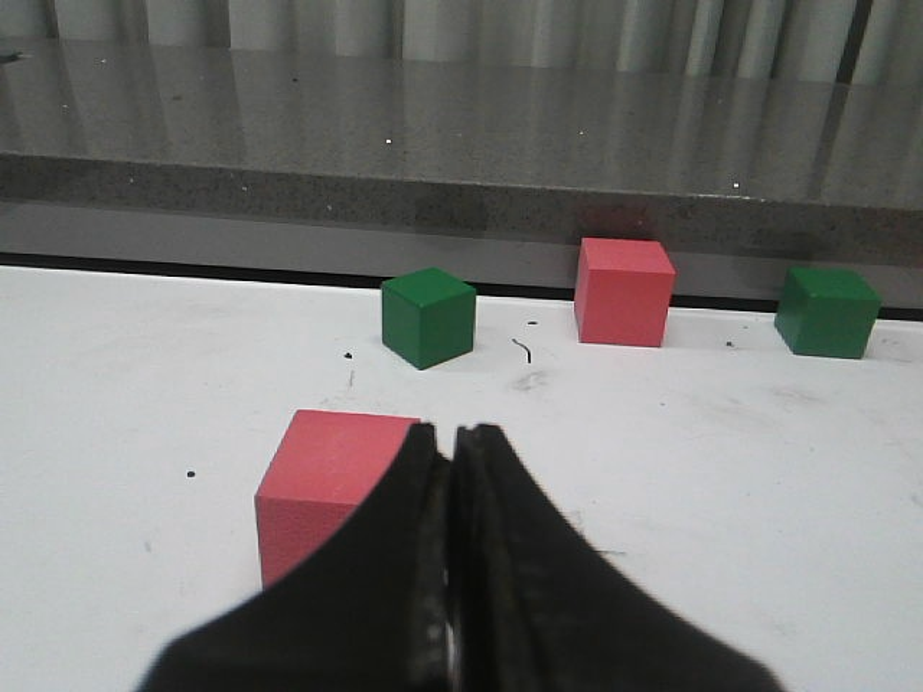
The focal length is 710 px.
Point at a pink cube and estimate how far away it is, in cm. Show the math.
Pixel: (323, 476)
Endpoints: (261, 568), (358, 414)
Size in the image = √((358 − 261)² + (568 − 414)²) = 182 px
Actual size ≈ 7.5 cm
Depth = focal length × actual size ÷ size in the image = 710 × 7.5 ÷ 182 = 29.3 cm
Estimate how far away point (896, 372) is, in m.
0.497
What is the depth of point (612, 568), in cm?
7.8
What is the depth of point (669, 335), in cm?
53.5
